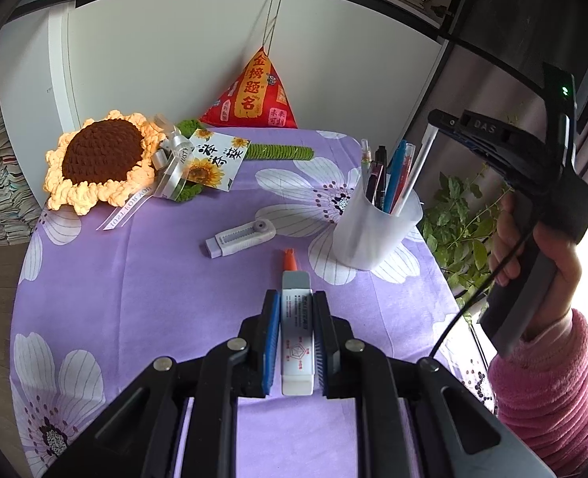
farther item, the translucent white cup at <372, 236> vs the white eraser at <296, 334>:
the translucent white cup
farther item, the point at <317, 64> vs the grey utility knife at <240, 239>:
the point at <317, 64>
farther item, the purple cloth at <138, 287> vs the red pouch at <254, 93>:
the red pouch
